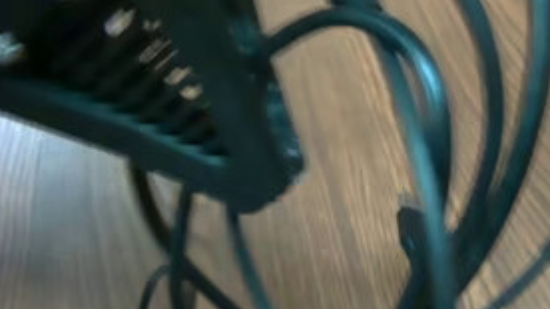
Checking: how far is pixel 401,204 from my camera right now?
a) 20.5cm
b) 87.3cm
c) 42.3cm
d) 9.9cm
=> c
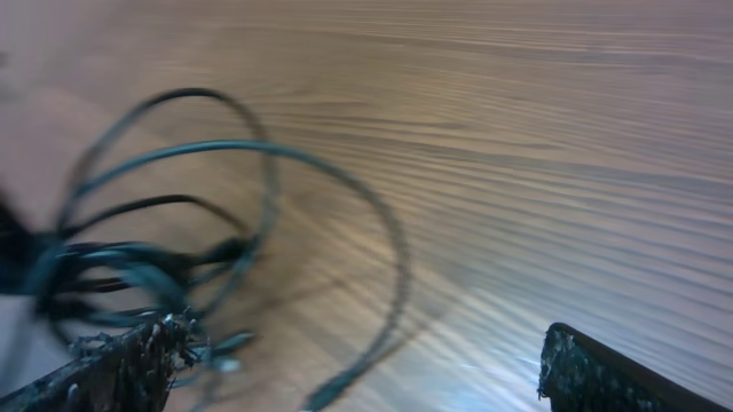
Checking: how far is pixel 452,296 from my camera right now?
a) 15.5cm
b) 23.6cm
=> b
